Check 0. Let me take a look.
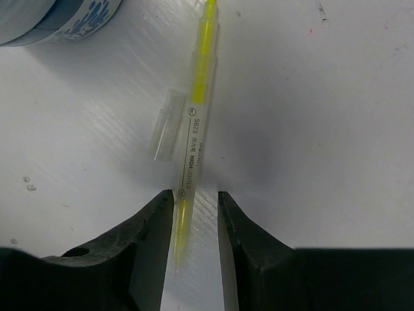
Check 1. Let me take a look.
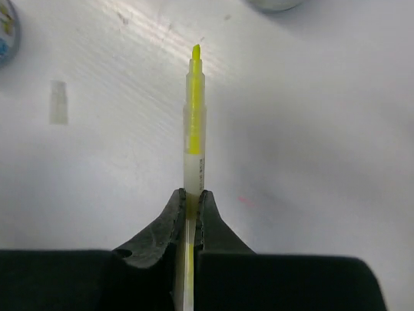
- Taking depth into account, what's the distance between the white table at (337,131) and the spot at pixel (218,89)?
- That's roughly 3.6 inches.
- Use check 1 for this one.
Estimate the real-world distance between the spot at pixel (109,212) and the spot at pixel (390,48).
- Estimated: 9.5 inches.
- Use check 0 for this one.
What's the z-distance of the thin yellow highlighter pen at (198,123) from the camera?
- Maybe 5.5 inches.
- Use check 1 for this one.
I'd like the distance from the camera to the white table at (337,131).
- Somewhere near 8.7 inches.
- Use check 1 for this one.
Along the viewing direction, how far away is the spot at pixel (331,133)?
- Looks like 8.8 inches.
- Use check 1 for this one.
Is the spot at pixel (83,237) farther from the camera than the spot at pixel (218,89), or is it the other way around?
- The spot at pixel (83,237), I'd say.
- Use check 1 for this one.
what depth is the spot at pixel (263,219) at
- Estimated at 9.5 inches.
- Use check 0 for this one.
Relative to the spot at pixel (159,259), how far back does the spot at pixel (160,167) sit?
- It's 1.6 inches deeper.
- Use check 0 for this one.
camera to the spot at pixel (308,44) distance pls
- Around 5.0 inches.
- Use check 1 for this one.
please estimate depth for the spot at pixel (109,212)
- 9.7 inches from the camera.
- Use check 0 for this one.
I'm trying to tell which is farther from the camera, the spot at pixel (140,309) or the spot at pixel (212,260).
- The spot at pixel (212,260) is farther.
